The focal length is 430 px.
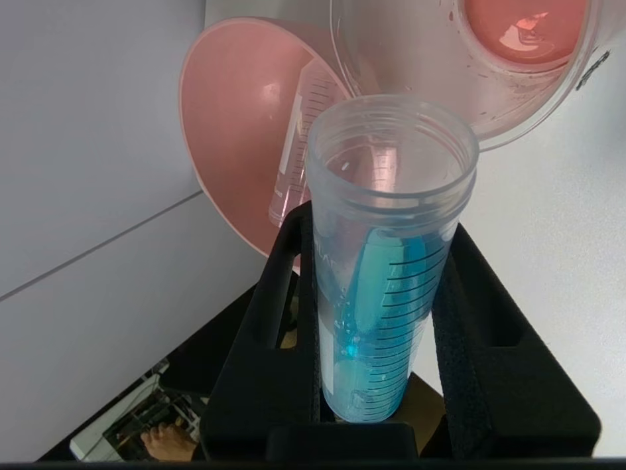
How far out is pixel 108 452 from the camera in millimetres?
1871

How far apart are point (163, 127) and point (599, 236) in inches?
13.10

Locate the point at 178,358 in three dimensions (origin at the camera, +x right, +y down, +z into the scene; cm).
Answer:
(-35.1, 32.3, 114.2)

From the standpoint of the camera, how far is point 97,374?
0.543m

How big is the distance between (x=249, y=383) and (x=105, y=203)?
0.343 meters

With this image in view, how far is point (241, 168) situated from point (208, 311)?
0.450m

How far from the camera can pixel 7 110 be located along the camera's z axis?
10.18 inches

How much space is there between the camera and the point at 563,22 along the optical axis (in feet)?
0.624

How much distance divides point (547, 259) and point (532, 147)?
0.236 feet

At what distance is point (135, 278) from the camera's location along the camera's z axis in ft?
1.574

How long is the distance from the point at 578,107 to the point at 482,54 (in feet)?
0.184

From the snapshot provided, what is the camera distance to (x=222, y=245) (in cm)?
59.9

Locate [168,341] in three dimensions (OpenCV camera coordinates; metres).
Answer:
(-0.219, 0.162, 0.662)

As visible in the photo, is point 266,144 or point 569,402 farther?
point 266,144

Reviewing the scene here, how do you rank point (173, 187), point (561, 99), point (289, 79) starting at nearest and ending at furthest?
1. point (561, 99)
2. point (289, 79)
3. point (173, 187)

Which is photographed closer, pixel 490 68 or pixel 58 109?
pixel 490 68

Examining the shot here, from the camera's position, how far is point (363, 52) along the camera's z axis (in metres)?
0.272

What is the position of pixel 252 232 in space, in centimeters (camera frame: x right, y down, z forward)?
(-4.1, -0.2, 29.8)

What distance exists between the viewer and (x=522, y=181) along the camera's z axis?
0.795 feet

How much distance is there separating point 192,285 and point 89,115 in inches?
13.21

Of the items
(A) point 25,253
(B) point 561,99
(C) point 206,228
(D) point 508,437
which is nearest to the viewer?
(D) point 508,437

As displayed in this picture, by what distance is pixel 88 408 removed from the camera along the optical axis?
0.587 m

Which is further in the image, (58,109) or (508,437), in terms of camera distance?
(58,109)
